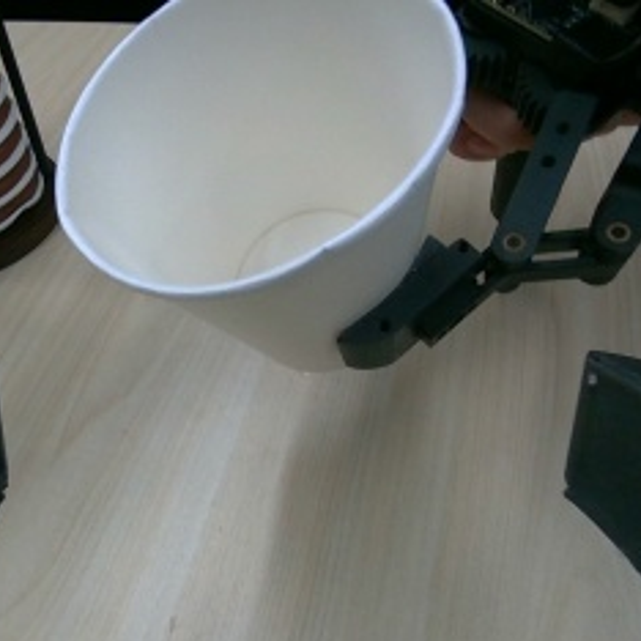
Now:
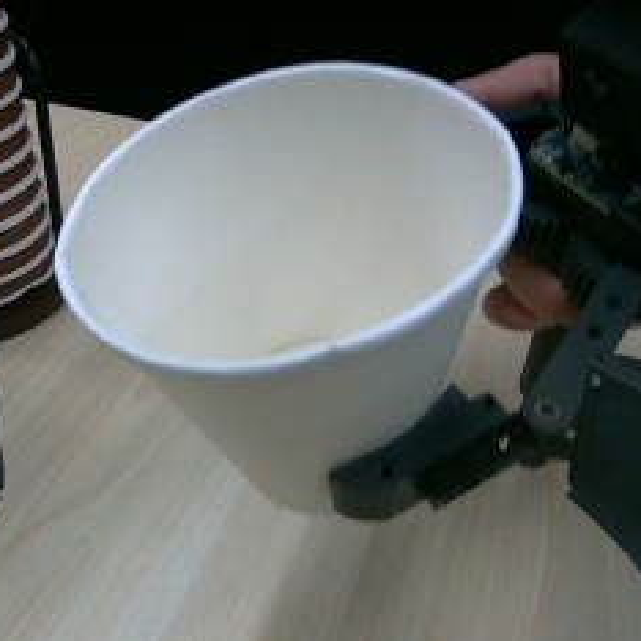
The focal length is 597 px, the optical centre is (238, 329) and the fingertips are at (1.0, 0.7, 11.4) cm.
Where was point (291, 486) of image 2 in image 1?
[306, 354]
